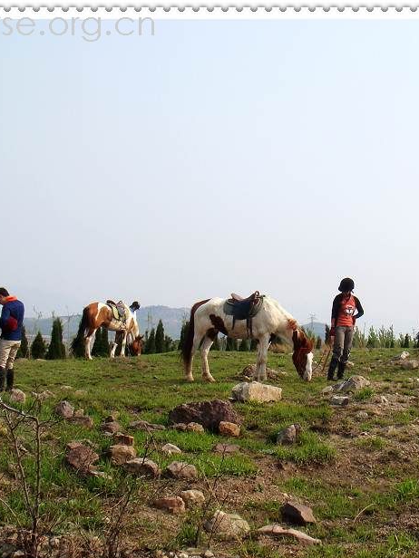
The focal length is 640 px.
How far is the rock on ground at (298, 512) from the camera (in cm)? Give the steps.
Opposite edges: (279, 511), (315, 518)
True span ≈ 36.8 cm
Span in the image = √((315 − 279)² + (518 − 511)²) = 37 px
Depth = focal length × true span / span in the image = 640 × 36.8 / 37 = 636.5 cm
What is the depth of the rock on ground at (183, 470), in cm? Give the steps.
Opposite edges: (163, 470), (198, 474)
True span ≈ 37.7 cm
Span in the image = √((198 − 163)² + (474 − 470)²) = 35 px
Depth = focal length × true span / span in the image = 640 × 37.7 / 35 = 689.4 cm
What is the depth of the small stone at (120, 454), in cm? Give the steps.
Opposite edges: (107, 453), (136, 453)
True span ≈ 33.0 cm
Span in the image = 136 − 107 = 29 px
Depth = focal length × true span / span in the image = 640 × 33.0 / 29 = 728.3 cm
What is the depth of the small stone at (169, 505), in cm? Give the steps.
Opposite edges: (152, 504), (185, 505)
True span ≈ 31.4 cm
Span in the image = √((185 − 152)² + (505 − 504)²) = 33 px
Depth = focal length × true span / span in the image = 640 × 31.4 / 33 = 609.0 cm
